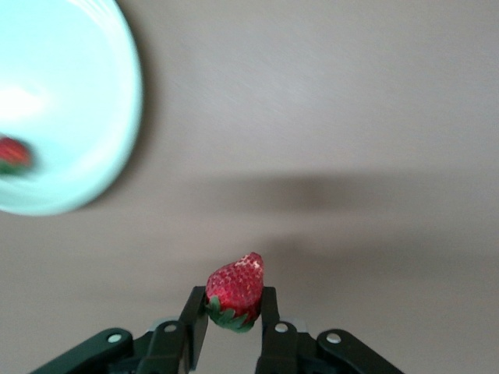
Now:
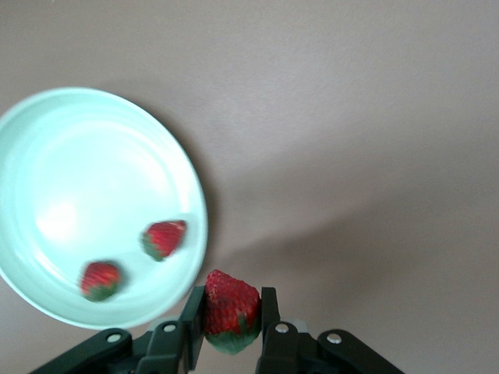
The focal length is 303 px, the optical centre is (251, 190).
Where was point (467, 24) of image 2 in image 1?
[455, 52]
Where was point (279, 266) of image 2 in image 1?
[189, 214]
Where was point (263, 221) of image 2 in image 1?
[190, 164]
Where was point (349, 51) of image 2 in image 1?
[338, 30]
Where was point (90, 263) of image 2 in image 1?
[2, 135]
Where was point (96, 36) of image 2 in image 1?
out of view
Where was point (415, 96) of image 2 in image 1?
[380, 101]
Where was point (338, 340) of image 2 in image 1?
on the gripper
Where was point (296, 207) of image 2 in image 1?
[227, 163]
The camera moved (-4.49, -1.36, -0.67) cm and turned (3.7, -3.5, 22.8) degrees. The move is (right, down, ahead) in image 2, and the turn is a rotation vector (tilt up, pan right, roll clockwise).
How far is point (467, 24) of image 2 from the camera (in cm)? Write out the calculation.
Same point in image 1: (455, 52)
Lens distortion: small
Corrected for the turn = (455, 52) rotated by (-3.7, 3.5, -22.8) degrees = (408, -1)
Shift in x = 408 − 467 = -59 px
Pixels from centre = 408 − 251 = 157 px
Depth = (focal length × move right − pixels from centre × move ahead) / shift = (303 × (-4.49) − 157 × (-0.67)) / (-59) = (-1360.47 − (-105.19)) / (-59) = -1255.28 / (-59) = 21.3 cm
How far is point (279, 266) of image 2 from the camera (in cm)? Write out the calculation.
Same point in image 1: (189, 214)
Lens distortion: small
Corrected for the turn = (189, 214) rotated by (-3.7, 3.5, -22.8) degrees = (225, 252)
Shift in x = 225 − 279 = -54 px
Pixels from centre = 225 − 251 = -26 px
Depth = (focal length × move right − pixels from centre × move ahead) / shift = (303 × (-4.49) − (-26) × (-0.67)) / (-54) = (-1360.47 − 17.42) / (-54) = -1377.89 / (-54) = 25.5 cm
